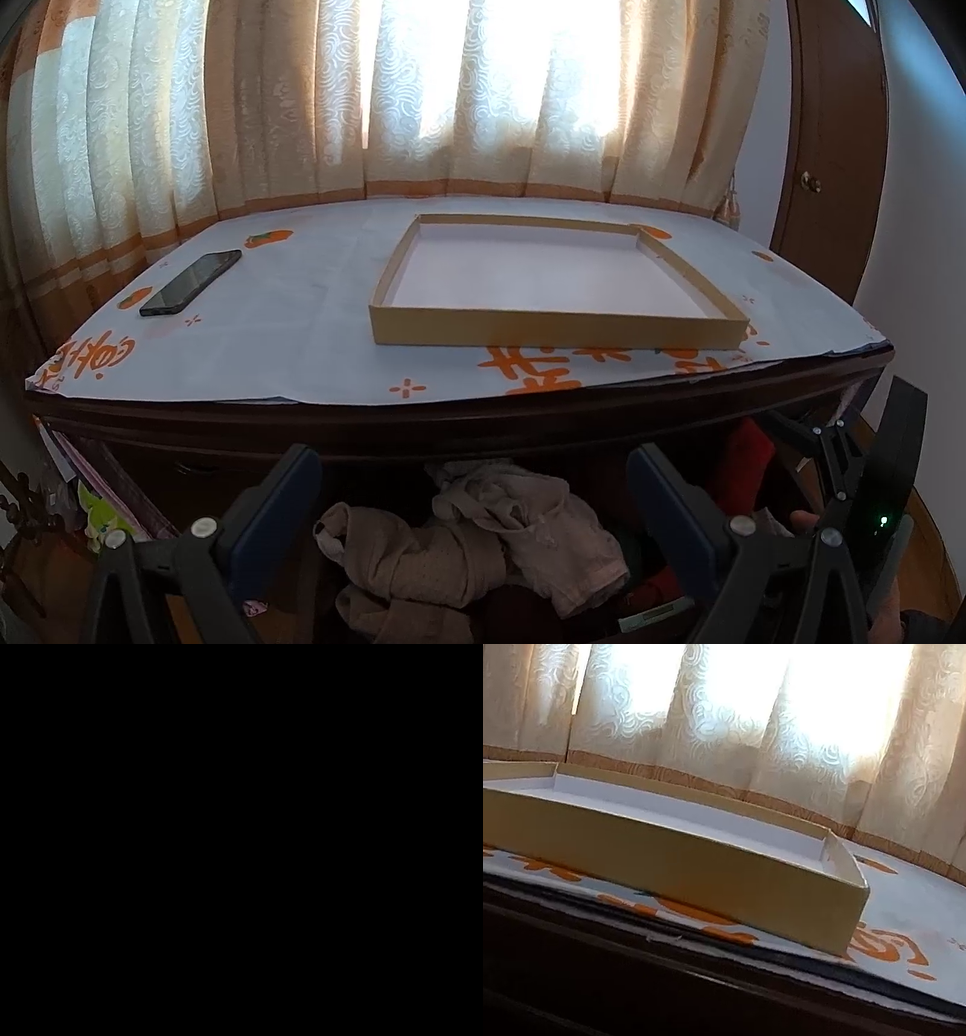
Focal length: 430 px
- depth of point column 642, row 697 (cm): 65.7
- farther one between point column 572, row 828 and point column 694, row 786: point column 694, row 786
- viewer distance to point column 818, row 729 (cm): 64.3
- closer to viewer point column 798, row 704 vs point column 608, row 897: point column 608, row 897
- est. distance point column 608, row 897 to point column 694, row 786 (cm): 56.1
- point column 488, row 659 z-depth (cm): 63.9
